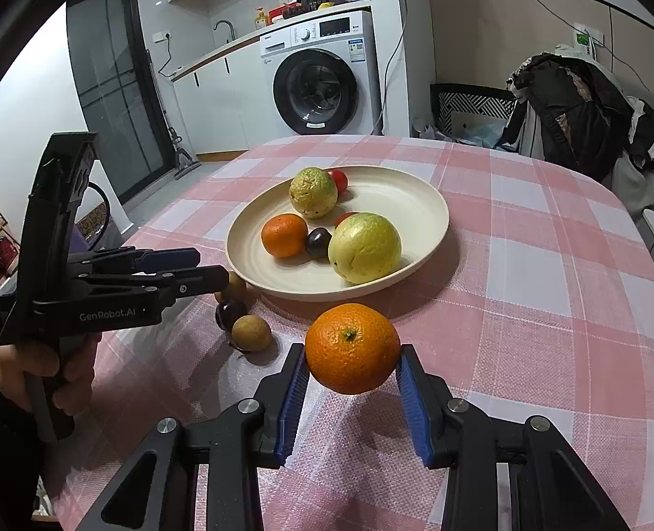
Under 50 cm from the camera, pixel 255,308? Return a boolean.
True

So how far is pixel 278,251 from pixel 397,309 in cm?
About 10.4 cm

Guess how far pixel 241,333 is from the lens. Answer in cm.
About 16.5 cm

